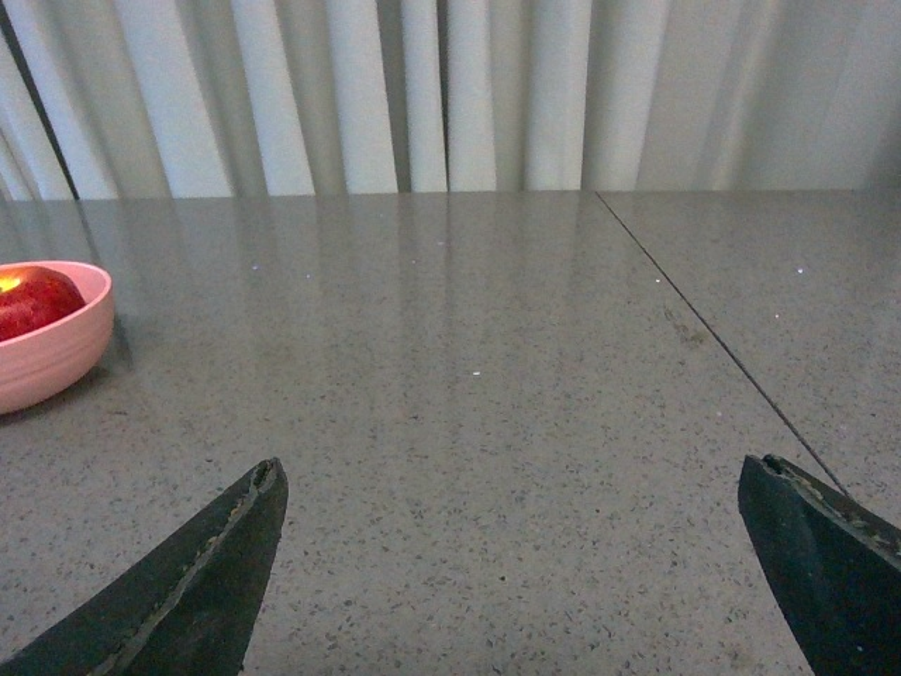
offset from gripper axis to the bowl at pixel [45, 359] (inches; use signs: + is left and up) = (+8.9, -3.4)
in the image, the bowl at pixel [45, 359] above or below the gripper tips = above
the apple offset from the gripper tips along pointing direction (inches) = 8.6
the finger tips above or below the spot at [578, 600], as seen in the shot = above
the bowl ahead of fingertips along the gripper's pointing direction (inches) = 6.9
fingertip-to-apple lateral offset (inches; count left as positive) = +9.8
